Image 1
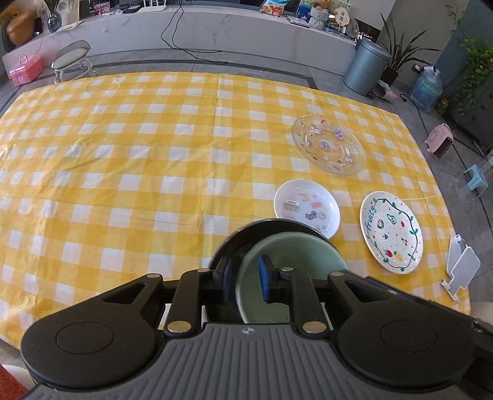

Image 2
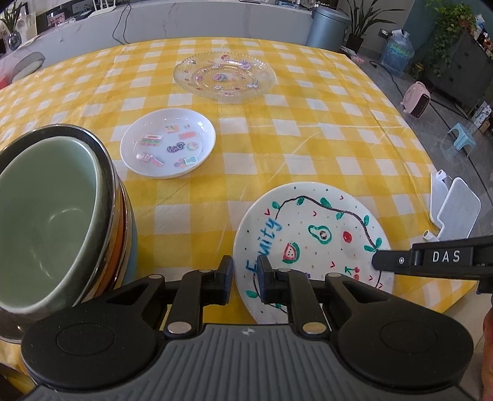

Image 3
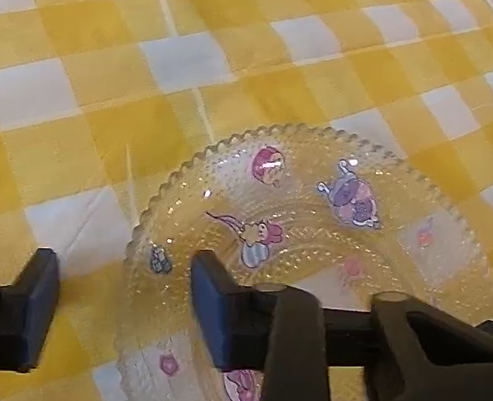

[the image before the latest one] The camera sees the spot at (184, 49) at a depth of 34.9cm.
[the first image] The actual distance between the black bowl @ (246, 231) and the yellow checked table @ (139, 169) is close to 21.4cm.
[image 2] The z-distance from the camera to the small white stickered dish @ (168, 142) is 22.2cm.
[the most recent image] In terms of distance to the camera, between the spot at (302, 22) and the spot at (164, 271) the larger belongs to the spot at (302, 22).
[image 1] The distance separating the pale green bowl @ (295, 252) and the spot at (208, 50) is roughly 163.4cm.
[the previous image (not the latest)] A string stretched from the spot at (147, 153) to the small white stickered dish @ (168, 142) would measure 2.4cm.
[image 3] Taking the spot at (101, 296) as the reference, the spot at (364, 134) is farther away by 7.4cm.
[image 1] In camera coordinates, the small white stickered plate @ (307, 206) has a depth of 31.8cm.
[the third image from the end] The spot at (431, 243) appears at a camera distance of 33.5cm.
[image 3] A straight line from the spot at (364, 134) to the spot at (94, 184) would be 12.0cm long.
